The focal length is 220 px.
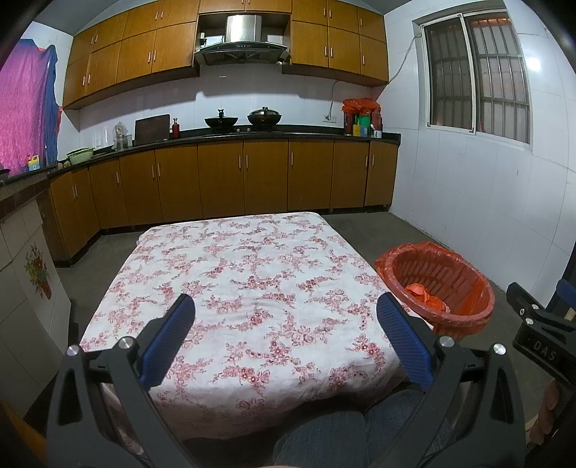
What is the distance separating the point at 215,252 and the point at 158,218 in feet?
5.199

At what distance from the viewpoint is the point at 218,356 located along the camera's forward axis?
24.3 centimetres

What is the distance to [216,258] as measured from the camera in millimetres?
457

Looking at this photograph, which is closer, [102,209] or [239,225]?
[239,225]

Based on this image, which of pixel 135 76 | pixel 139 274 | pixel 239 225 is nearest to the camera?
pixel 139 274

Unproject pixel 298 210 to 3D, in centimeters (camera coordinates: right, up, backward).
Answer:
(11.3, 22.8, -203.6)

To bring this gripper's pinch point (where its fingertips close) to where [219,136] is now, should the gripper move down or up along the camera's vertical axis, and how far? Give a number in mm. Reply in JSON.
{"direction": "up", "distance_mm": 825}

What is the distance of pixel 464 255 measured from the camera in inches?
51.72

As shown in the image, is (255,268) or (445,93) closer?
(255,268)

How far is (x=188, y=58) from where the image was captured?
1346mm

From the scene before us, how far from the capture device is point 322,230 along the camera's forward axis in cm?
59.8

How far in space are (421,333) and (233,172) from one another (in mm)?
1820

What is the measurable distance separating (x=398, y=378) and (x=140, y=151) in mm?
2049

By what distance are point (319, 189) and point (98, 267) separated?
197.4cm

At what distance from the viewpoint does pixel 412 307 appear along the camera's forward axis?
31.7cm

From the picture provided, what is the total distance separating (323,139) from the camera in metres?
1.775

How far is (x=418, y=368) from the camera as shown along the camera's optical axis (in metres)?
0.062

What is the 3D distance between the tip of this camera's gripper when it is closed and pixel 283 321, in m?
0.197

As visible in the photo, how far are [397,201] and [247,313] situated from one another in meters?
2.226

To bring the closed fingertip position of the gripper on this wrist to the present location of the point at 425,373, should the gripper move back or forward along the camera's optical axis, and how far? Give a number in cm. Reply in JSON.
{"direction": "back", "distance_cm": 7.3}

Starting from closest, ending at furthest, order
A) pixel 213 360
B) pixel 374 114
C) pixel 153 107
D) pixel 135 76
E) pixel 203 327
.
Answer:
pixel 213 360, pixel 203 327, pixel 135 76, pixel 153 107, pixel 374 114

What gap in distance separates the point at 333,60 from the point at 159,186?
6.540ft

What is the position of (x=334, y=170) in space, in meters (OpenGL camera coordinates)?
(0.430, 0.592, -1.915)

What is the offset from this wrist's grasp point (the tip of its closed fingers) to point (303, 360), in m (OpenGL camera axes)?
(0.021, -0.120, -0.111)

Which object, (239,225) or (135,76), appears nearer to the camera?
(239,225)

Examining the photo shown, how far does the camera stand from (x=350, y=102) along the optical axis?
81.60 inches

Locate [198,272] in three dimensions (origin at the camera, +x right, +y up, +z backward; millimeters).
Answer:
(-175, -74, -411)
